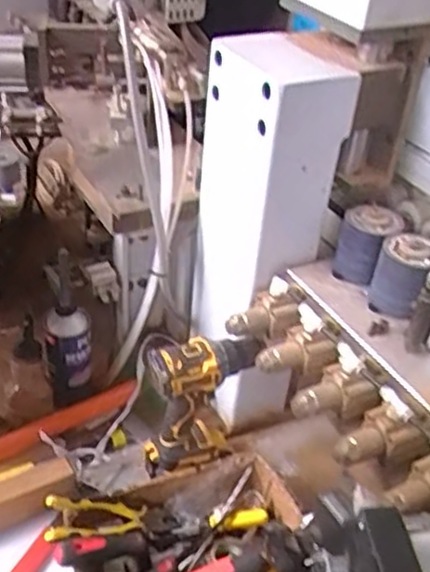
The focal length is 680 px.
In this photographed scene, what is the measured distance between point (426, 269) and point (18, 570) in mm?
590

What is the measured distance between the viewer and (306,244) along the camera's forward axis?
2.771ft

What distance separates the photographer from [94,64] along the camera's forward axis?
1.178 meters

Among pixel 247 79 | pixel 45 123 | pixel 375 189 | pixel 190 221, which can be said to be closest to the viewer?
pixel 247 79

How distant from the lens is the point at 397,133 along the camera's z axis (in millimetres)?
830

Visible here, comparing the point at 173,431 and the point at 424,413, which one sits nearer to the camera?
the point at 424,413

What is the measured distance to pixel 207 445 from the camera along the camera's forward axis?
2.910ft

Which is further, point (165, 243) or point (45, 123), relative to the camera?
point (45, 123)

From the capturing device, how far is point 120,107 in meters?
1.035

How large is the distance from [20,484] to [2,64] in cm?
72.6

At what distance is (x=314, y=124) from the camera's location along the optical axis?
76.4 cm

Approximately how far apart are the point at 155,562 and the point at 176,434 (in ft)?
0.532

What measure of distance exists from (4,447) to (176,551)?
0.281 meters

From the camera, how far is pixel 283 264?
846mm

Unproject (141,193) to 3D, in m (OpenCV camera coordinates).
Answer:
(-0.099, -0.124, 0.926)

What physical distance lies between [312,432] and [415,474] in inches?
14.11

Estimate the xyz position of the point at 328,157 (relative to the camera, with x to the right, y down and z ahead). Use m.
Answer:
(0.128, -0.144, 0.783)

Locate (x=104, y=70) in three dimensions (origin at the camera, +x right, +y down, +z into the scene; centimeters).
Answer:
(-18.5, -35.7, 116.4)

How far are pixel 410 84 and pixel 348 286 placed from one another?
0.237 m

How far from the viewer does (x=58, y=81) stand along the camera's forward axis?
3.882 ft

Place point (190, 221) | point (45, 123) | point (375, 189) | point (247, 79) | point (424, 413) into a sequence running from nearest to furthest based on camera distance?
point (424, 413), point (247, 79), point (375, 189), point (190, 221), point (45, 123)

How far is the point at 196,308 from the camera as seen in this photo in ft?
3.302

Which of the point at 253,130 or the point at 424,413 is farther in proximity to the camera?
the point at 253,130
